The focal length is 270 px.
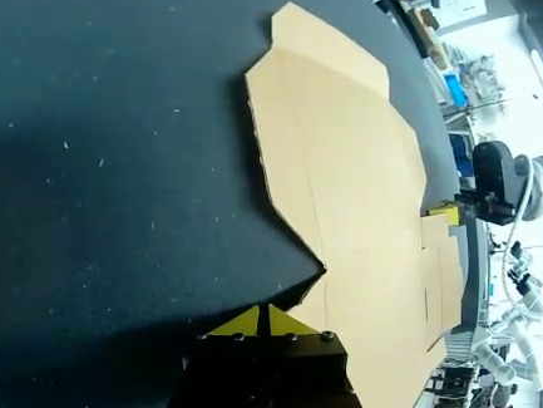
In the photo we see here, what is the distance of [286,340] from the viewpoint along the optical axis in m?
0.076

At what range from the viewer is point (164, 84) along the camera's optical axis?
0.315 ft

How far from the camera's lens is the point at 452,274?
28.6 cm

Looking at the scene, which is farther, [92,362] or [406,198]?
[406,198]

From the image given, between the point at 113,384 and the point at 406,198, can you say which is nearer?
the point at 113,384

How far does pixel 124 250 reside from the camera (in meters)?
0.077

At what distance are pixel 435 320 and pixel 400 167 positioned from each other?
0.678 ft

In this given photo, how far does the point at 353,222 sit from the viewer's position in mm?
167

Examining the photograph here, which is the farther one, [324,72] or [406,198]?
[406,198]

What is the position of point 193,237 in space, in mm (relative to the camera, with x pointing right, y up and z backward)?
(-29, -13, -95)

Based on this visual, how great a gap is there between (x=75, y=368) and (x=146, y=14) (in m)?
0.150

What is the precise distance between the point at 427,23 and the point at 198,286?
2156mm

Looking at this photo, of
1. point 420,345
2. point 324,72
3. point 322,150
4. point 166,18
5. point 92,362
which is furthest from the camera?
point 420,345

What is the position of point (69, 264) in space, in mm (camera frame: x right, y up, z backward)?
(-63, -18, -64)

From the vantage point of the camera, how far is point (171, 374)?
0.253ft

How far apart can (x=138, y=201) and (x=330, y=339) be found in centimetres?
8.0

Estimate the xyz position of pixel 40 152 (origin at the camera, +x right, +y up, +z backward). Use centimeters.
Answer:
(-7.5, 1.8, -6.1)

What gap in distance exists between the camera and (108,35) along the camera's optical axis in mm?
80

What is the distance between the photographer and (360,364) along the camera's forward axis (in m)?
0.155

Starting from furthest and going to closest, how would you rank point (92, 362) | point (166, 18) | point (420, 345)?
point (420, 345), point (166, 18), point (92, 362)

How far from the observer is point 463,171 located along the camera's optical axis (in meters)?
3.214

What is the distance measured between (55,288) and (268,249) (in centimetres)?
8.9

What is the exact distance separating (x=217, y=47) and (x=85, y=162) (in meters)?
0.088
